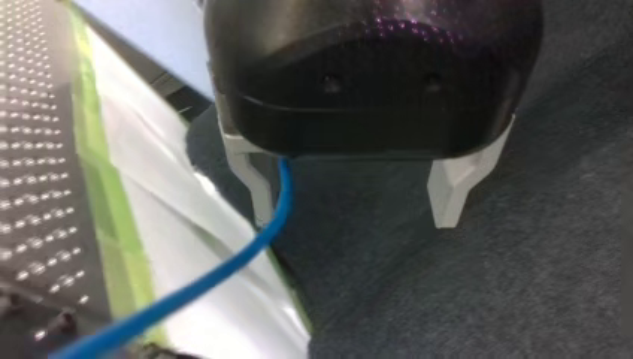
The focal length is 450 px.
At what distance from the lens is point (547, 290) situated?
1.699ft

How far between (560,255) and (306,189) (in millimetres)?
452

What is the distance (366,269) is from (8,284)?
57.0cm

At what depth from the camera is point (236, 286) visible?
1.783ft

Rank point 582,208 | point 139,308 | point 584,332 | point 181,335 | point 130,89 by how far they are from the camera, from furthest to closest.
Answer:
point 130,89, point 582,208, point 584,332, point 181,335, point 139,308

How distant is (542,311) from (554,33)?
18.60 inches

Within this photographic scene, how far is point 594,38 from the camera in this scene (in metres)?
0.682

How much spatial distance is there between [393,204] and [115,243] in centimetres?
52.7

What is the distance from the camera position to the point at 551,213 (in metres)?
0.560

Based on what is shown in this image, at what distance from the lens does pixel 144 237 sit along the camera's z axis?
1.308 feet

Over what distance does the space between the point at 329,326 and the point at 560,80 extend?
1.615ft

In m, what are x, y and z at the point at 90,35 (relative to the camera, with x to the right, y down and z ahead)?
(-0.355, -0.243, 0.698)

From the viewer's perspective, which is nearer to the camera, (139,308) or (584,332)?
(139,308)

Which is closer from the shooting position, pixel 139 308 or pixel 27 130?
pixel 139 308

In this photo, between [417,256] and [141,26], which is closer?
[417,256]

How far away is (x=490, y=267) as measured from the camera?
55.8 centimetres

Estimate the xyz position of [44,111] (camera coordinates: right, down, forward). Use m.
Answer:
(-0.236, -0.070, 0.387)

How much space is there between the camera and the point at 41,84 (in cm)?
42.1

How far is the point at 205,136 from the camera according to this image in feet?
2.836

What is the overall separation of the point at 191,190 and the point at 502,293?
17.76 inches

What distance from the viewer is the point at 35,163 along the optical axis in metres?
0.321

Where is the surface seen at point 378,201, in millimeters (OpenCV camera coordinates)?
(102, 13, 815)

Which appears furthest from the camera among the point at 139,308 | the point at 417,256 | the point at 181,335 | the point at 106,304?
the point at 417,256
